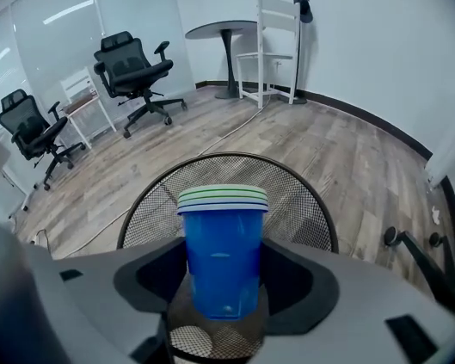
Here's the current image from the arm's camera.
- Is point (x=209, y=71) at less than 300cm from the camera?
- Yes
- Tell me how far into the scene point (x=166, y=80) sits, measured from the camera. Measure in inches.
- 58.3in
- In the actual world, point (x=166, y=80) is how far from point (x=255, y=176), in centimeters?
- 202.1cm
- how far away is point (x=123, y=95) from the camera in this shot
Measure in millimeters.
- 839mm
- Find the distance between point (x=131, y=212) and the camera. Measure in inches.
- 5.3in
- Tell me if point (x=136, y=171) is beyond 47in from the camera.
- No
